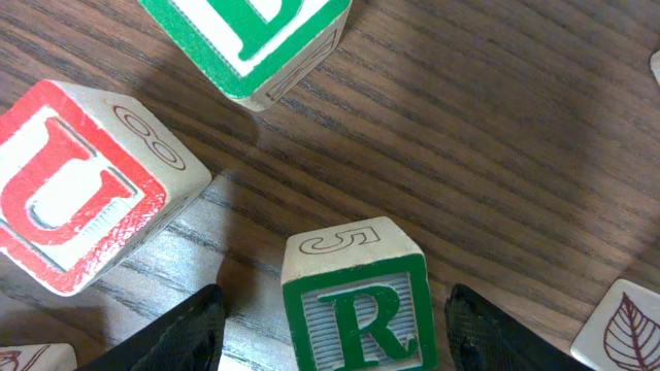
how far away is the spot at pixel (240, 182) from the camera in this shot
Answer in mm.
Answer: Around 92 mm.
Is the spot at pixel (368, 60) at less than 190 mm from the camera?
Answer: yes
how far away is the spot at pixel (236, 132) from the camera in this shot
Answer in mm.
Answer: The spot at pixel (236, 132) sits about 90 mm away.
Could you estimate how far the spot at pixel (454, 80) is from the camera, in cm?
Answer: Approximately 9.3 cm.
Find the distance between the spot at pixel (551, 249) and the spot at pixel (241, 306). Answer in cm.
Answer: Close to 9.5 cm.
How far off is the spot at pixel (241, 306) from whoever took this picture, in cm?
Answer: 9.7 cm.
